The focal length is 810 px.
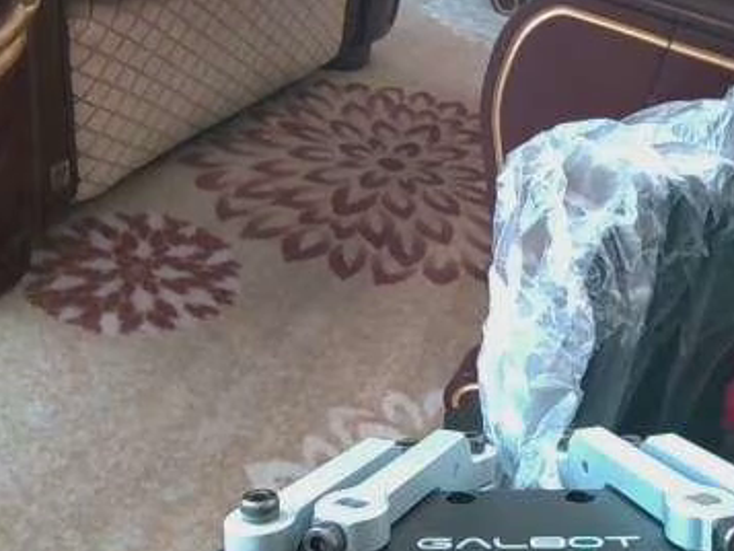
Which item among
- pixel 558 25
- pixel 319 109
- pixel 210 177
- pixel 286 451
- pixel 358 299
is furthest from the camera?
pixel 319 109

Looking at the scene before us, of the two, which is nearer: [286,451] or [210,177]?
[286,451]

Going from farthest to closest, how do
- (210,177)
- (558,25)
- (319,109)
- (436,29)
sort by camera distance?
1. (436,29)
2. (319,109)
3. (210,177)
4. (558,25)

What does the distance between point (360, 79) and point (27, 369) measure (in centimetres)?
83.0

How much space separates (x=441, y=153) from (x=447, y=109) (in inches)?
6.48

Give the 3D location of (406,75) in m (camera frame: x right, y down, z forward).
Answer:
(0.072, -0.366, 1.465)

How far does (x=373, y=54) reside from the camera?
1.52 metres

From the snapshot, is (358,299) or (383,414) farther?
(358,299)

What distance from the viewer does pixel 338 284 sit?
930 mm

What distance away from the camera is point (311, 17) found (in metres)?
1.21

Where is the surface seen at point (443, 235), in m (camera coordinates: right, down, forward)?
(0.100, -0.052, 1.047)

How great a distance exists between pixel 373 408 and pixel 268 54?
583 millimetres

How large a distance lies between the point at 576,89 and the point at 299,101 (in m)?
0.79

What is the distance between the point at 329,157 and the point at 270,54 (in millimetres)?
165

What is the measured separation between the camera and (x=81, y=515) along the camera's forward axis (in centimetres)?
65.0

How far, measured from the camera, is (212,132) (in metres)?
1.17

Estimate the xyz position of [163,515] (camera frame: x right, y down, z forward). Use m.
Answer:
(-0.156, 0.185, 0.658)

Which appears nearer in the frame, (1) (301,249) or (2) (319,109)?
(1) (301,249)

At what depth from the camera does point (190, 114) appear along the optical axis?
102.6 centimetres

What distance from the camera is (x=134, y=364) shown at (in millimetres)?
785

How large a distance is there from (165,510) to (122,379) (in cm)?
15.4

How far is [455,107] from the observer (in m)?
1.38

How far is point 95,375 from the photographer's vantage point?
2.525 ft
